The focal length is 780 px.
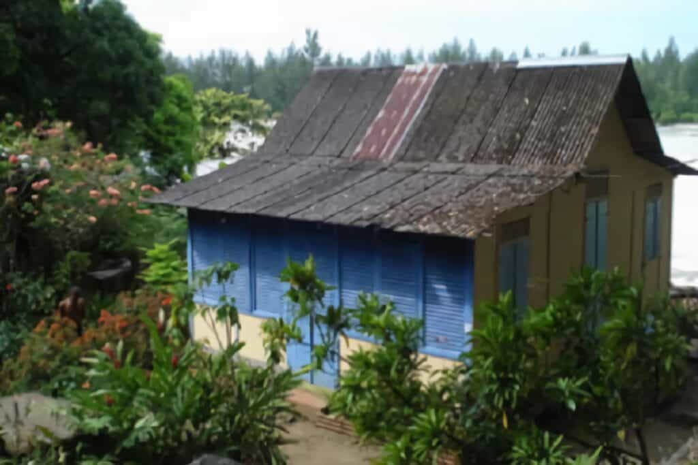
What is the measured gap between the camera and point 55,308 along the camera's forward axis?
11391 millimetres

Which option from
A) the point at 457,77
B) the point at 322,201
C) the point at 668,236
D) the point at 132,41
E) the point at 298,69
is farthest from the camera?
the point at 298,69

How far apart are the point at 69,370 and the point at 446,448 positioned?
489cm

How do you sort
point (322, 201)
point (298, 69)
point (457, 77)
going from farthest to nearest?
point (298, 69) → point (457, 77) → point (322, 201)

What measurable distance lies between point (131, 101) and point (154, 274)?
24.1 feet

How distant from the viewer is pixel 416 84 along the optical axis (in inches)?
449

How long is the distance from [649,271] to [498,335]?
7.77m

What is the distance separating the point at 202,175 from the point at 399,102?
3053 mm

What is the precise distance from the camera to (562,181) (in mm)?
8836

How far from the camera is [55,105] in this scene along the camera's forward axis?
17.2 m

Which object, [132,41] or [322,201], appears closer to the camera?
[322,201]

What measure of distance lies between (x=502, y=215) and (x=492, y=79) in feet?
9.57

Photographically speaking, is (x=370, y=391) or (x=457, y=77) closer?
(x=370, y=391)

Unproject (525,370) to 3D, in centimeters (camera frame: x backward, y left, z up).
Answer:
(-572, -129, -101)

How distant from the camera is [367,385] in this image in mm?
6211

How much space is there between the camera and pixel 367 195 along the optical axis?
9.37m

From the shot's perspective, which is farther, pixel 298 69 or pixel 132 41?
pixel 298 69

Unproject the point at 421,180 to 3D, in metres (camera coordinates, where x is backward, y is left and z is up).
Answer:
(-9.62, -0.90, 0.64)

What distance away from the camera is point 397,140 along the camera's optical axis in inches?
421

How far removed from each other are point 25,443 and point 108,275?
553 cm

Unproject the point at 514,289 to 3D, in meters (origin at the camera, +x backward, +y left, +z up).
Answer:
(-9.06, -1.92, -0.66)

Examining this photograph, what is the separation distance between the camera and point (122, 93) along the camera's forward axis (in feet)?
57.6

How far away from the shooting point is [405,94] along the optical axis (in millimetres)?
11336
